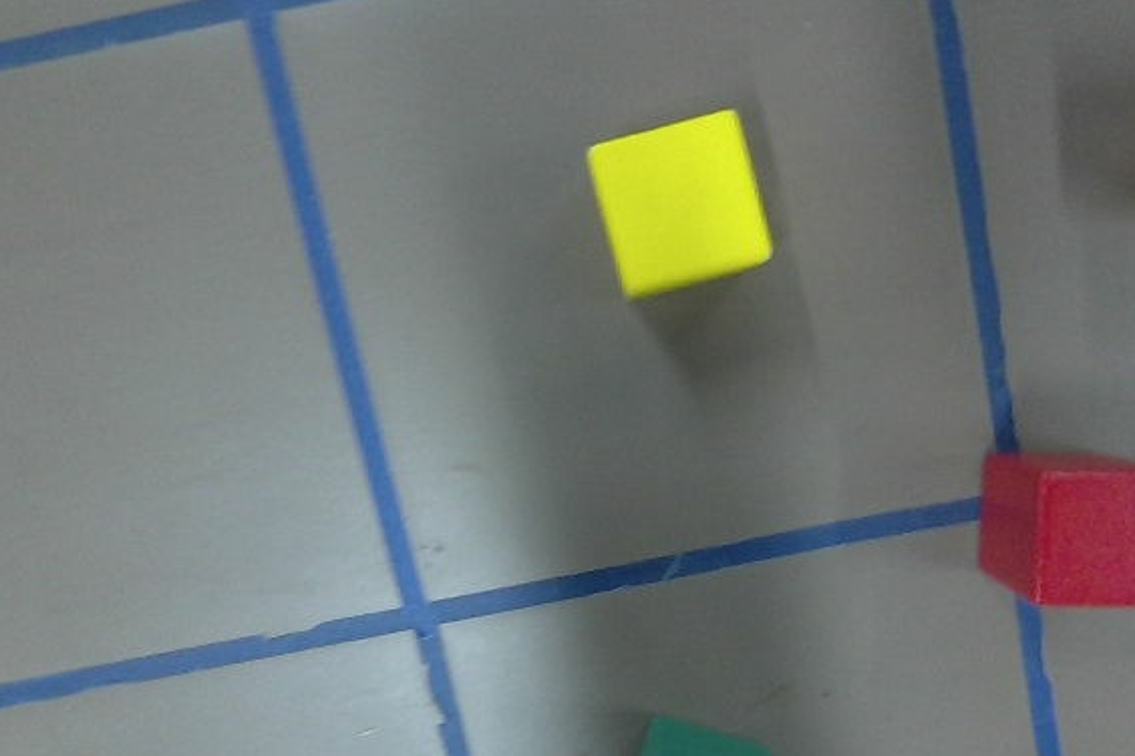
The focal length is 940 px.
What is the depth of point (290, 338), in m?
0.363
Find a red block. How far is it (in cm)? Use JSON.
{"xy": [1077, 527], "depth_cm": 32.8}
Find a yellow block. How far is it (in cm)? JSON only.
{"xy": [675, 185], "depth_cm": 31.3}
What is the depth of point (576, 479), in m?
0.374
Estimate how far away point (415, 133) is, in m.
0.349
